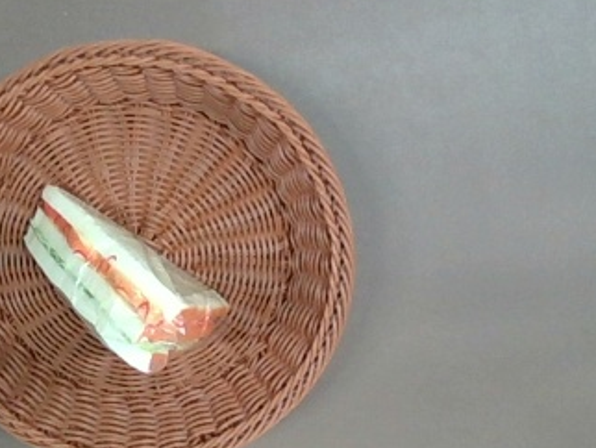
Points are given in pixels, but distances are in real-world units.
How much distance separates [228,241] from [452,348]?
19.4 cm

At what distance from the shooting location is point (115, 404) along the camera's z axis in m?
0.521

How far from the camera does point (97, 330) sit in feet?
1.375

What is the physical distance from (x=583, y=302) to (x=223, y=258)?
0.913 ft

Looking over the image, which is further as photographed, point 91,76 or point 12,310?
point 12,310

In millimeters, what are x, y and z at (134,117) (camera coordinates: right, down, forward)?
(-115, -74, 495)

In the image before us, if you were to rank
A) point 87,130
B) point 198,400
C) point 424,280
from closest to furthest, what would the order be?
point 87,130, point 198,400, point 424,280

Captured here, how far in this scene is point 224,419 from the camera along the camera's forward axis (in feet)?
1.673

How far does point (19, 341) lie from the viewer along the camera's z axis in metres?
0.508

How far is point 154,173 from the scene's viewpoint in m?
0.501

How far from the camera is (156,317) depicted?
405 mm

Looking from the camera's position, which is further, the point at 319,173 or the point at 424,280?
the point at 424,280

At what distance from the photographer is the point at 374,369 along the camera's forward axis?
1.845 ft

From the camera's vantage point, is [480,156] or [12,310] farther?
[480,156]

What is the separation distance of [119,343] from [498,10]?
0.351 m

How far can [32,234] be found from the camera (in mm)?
476

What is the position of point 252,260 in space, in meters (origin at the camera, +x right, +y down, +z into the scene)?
(-0.034, 0.026, 0.522)

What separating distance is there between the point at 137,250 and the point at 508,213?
28.1 centimetres

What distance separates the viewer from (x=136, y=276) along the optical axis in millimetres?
419

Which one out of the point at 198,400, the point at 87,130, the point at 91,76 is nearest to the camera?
the point at 91,76

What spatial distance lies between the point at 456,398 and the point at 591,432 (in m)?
0.113

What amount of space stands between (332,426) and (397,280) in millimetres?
125

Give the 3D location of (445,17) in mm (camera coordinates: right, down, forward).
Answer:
(101, -144, 532)
